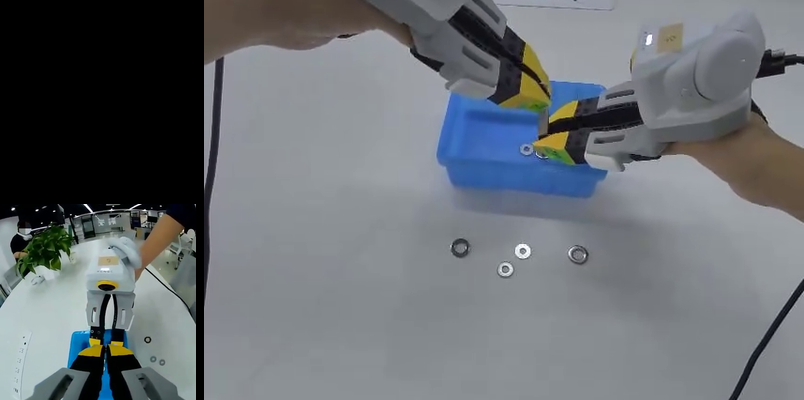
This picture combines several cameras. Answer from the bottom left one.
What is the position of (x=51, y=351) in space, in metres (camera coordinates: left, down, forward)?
(0.140, 0.146, 0.245)

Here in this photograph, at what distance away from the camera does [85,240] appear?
5.181m

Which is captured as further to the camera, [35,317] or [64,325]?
[35,317]

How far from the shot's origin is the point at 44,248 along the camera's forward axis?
39.1cm

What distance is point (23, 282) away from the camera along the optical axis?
2.428 feet

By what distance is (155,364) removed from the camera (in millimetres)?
167

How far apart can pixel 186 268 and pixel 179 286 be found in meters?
0.088

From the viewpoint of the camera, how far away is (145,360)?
0.182 metres

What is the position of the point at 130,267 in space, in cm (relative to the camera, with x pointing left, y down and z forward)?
(-4.4, -4.8, 12.6)

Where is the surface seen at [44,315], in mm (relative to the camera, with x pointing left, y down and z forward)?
(222, 56, 362)

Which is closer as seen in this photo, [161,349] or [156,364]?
[156,364]

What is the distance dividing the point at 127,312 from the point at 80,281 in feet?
1.217

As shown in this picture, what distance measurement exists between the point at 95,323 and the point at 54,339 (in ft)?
0.615

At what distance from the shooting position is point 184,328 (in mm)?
199

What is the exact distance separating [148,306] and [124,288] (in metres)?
0.205

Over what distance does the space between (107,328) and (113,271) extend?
0.196 metres

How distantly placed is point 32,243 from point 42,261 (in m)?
0.186

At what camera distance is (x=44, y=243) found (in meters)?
0.394

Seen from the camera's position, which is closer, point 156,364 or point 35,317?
point 156,364

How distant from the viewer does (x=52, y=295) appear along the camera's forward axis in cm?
45.3

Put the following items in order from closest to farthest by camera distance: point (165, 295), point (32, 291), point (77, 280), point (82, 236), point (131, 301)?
point (131, 301) < point (165, 295) < point (77, 280) < point (32, 291) < point (82, 236)

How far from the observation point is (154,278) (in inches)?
15.24

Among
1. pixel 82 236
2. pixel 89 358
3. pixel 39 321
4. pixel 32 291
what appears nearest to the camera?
pixel 89 358
